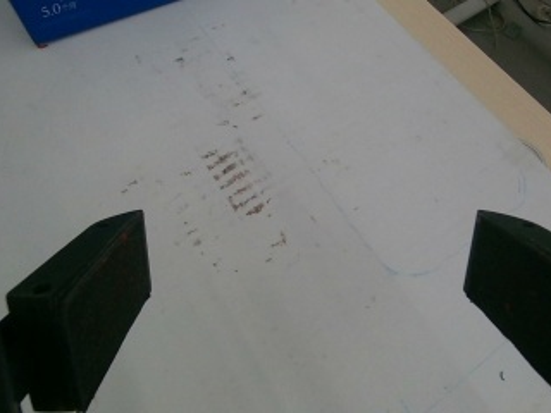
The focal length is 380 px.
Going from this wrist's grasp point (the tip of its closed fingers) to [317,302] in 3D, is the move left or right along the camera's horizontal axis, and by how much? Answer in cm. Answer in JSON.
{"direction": "right", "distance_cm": 2.4}

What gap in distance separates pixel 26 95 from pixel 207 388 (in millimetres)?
303

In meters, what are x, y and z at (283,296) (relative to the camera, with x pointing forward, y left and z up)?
(0.282, -0.006, -0.068)

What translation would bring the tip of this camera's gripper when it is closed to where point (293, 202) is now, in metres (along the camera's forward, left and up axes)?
(0.205, -0.007, 0.010)

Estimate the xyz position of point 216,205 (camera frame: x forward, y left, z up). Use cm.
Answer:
(30.9, 4.9, 0.1)

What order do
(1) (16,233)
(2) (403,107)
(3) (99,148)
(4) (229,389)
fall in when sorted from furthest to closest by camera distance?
(2) (403,107)
(3) (99,148)
(1) (16,233)
(4) (229,389)

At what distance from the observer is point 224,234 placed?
11.76 inches

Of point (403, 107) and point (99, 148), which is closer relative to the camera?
point (99, 148)

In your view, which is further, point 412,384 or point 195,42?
point 195,42

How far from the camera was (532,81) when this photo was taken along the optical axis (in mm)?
1353

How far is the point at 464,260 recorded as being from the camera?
0.310m

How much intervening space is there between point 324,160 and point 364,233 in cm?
7.5

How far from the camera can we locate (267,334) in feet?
0.884

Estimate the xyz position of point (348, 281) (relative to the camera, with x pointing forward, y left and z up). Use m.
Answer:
(0.292, -0.057, -0.058)

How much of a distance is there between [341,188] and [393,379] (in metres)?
0.154

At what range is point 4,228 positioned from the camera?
0.933ft

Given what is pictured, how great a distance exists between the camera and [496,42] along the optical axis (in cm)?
142.9

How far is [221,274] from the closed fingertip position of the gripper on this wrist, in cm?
18.5

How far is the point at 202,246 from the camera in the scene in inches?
11.53

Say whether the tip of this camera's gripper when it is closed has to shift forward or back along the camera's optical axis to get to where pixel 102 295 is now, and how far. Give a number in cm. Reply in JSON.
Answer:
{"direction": "back", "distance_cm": 3.9}

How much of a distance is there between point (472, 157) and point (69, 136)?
1.213 feet

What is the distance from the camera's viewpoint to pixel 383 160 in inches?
13.57

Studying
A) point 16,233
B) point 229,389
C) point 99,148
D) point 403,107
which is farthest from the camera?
point 403,107

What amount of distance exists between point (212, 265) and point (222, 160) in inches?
3.74

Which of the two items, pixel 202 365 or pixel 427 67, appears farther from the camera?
pixel 427 67

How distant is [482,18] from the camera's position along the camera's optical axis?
1.481 metres

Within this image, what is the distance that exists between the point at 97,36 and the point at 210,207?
22.7 centimetres
